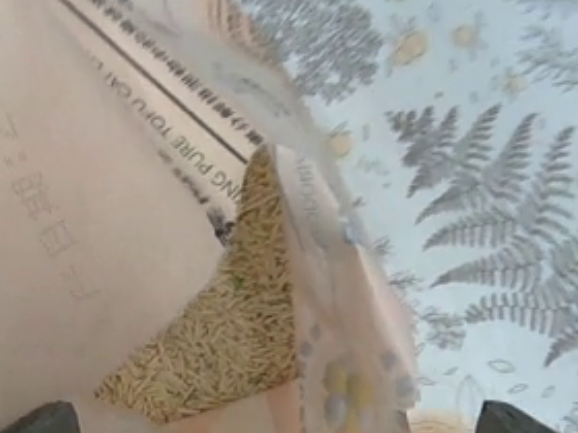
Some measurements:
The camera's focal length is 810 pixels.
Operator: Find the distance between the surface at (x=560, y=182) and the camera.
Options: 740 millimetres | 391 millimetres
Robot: 391 millimetres
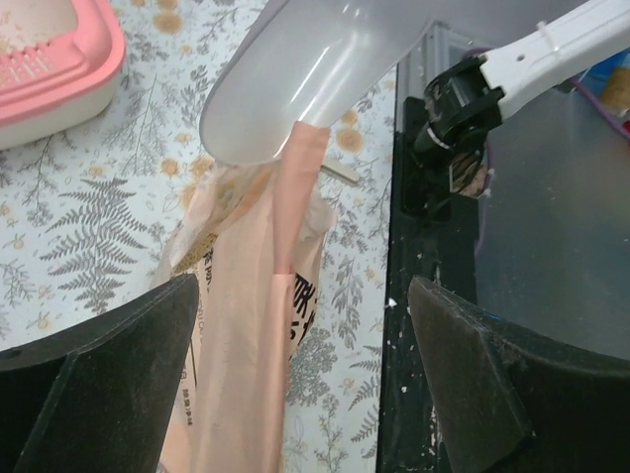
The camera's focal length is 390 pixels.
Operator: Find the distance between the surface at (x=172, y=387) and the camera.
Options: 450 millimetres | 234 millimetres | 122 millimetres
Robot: 122 millimetres
